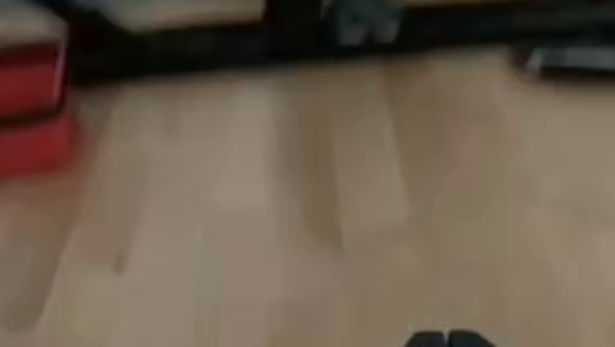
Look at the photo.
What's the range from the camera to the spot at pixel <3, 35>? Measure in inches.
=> 28.9
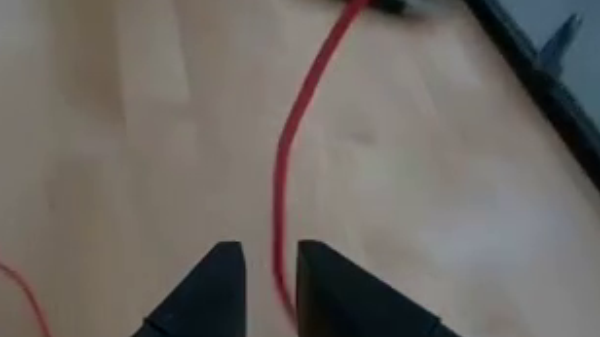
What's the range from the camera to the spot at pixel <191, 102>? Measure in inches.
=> 15.5
